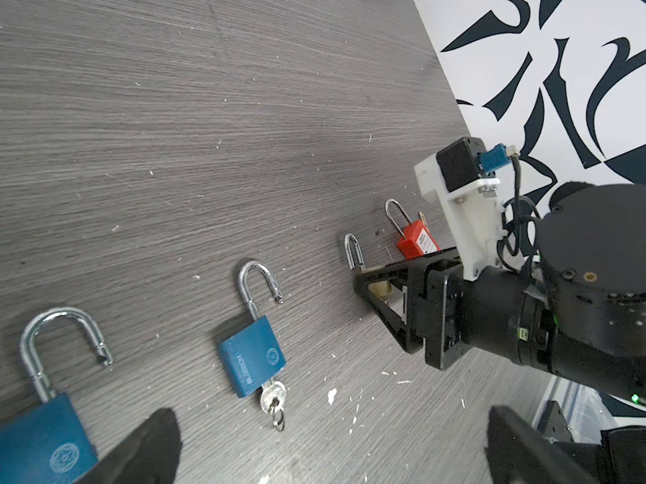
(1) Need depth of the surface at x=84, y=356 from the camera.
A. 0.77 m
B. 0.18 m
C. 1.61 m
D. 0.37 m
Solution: B.
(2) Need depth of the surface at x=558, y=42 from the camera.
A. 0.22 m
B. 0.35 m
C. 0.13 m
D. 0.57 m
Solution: D.
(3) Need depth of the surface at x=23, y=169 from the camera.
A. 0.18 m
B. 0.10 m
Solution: A.
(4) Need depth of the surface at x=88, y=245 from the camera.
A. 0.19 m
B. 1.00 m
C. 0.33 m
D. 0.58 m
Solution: A.
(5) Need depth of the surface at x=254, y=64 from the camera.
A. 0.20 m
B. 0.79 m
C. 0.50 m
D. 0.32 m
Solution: D.
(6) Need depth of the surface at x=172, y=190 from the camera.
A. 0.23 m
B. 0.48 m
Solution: A.
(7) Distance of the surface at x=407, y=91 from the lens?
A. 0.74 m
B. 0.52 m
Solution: B.
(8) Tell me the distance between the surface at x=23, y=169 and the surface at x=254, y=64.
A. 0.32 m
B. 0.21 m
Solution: B.
